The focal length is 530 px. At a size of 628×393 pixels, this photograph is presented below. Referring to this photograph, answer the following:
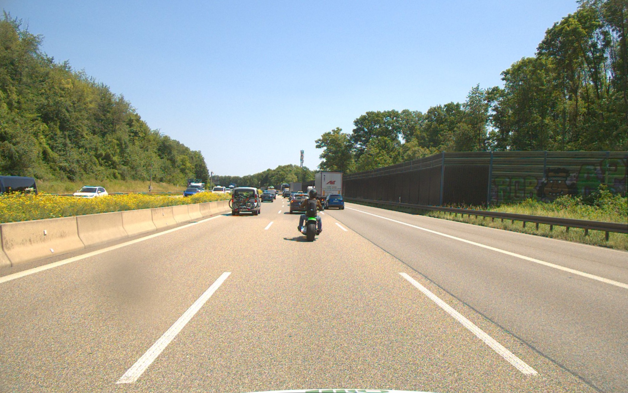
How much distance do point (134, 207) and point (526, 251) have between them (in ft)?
43.8

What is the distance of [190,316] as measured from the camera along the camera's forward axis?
254 inches

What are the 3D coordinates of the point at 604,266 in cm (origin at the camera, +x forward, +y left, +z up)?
(1188, -641, -156)

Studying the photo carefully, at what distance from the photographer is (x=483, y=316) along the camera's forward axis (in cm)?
674

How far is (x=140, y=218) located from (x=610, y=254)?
50.1 ft

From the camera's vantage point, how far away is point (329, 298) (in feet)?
25.3

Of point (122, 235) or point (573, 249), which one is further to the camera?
point (122, 235)

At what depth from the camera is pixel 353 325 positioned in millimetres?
6124

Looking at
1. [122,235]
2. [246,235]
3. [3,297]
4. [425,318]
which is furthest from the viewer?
[246,235]

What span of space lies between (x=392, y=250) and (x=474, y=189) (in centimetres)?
2837

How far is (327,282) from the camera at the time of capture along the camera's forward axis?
9.10m

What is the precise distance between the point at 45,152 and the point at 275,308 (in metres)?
76.1

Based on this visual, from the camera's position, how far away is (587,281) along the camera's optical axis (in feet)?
31.6

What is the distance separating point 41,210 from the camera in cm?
1289

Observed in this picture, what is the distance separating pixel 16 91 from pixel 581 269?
81.9 metres

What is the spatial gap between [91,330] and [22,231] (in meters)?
6.49

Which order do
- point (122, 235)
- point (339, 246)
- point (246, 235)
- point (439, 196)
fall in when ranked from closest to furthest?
1. point (339, 246)
2. point (122, 235)
3. point (246, 235)
4. point (439, 196)

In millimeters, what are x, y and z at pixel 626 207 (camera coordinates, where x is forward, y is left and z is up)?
(30169, -17572, -752)

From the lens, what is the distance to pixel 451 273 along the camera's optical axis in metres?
10.5

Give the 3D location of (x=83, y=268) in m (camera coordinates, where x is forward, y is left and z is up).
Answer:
(10.50, 4.69, -1.41)

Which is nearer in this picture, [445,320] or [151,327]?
[151,327]

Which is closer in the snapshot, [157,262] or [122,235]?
[157,262]

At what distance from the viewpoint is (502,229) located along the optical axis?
80.5ft
